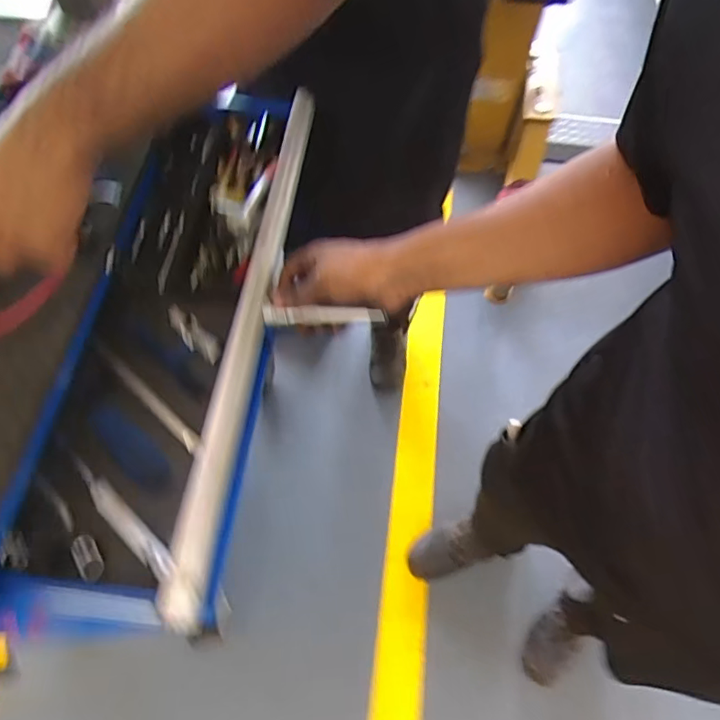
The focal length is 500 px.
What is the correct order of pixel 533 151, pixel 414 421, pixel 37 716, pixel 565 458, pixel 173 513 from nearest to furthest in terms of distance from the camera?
pixel 173 513
pixel 565 458
pixel 37 716
pixel 414 421
pixel 533 151

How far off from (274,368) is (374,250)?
34.56 inches

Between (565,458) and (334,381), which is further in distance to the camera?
(334,381)

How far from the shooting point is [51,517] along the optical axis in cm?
43.5

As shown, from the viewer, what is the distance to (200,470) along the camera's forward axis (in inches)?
17.68

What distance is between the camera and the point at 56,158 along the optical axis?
35.1 cm

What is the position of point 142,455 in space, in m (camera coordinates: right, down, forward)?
(-0.204, 0.089, 0.467)

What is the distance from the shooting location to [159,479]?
1.498 ft

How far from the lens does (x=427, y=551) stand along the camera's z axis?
120.8 cm

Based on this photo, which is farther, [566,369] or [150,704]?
[566,369]

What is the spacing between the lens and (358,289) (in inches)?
18.09

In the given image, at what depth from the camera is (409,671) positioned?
111.0cm

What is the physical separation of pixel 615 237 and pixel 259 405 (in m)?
1.02

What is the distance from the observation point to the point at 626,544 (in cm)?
40.4

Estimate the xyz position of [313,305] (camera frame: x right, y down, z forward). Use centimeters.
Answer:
(-4.6, -5.4, 49.6)

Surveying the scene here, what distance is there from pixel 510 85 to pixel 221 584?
1604 millimetres

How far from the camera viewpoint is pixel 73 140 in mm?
344

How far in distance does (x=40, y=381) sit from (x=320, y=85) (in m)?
0.43

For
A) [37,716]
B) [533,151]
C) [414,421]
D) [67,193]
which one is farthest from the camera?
[533,151]

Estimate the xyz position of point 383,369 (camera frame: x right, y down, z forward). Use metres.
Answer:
(0.068, 0.028, 1.422)

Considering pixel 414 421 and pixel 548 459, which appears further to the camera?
pixel 414 421

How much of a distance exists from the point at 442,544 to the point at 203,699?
64.0 cm

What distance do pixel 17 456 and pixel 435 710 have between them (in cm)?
104.4
